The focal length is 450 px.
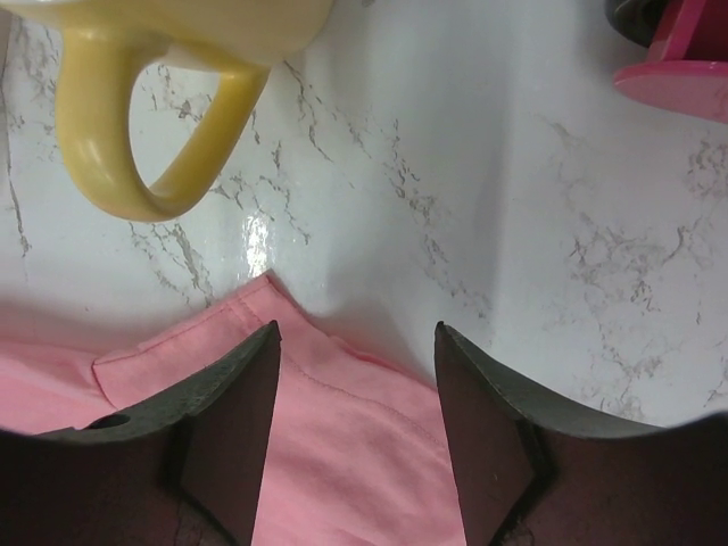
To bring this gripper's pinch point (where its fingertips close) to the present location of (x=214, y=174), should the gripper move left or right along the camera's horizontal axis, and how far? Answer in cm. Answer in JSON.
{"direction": "left", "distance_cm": 3.8}

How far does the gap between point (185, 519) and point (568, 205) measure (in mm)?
154

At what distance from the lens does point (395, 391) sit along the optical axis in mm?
190

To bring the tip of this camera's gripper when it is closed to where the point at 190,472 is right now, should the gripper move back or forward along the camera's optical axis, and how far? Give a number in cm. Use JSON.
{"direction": "back", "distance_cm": 7.6}

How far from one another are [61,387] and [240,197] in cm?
10.9

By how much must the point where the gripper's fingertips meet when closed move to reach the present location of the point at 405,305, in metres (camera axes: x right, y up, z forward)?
(0.020, 0.008, 0.031)

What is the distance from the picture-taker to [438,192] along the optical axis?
6.62 inches

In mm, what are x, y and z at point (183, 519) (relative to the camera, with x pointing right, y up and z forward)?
(-29, -39, 71)

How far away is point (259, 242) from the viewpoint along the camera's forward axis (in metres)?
0.181

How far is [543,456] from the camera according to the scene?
0.204 feet

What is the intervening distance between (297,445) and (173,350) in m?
0.066

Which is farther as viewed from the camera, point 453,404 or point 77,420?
point 77,420

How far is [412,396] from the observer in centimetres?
18.9

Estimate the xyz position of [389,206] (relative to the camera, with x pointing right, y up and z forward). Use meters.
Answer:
(0.011, 0.026, 0.171)

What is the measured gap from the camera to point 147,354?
18.3 centimetres

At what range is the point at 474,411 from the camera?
99 mm

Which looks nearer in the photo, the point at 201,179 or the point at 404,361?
the point at 201,179

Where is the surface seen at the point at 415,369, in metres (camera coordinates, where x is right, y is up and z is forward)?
(0.023, -0.040, 0.187)

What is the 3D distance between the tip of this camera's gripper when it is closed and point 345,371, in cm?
4.4

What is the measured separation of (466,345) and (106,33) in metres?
0.107

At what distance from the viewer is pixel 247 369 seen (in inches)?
4.25

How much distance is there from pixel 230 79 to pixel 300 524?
192 mm

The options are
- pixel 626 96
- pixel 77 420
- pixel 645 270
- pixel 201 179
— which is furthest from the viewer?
pixel 77 420

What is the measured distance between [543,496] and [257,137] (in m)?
0.152

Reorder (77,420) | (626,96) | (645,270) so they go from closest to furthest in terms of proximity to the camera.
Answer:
(626,96)
(645,270)
(77,420)

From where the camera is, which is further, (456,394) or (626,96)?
(626,96)

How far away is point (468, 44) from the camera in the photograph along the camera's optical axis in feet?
0.507
